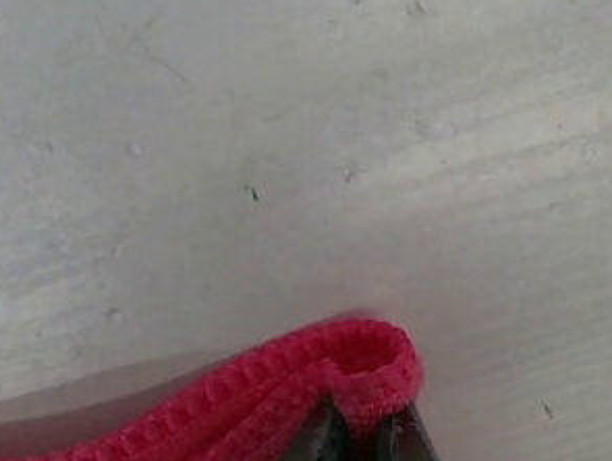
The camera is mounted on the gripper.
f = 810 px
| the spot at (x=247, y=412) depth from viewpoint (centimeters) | 15 |
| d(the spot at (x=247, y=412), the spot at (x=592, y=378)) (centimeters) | 7 |
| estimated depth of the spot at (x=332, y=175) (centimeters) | 14 |
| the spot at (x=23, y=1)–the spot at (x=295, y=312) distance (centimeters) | 7 |
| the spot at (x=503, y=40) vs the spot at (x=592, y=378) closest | spot at (x=503, y=40) |
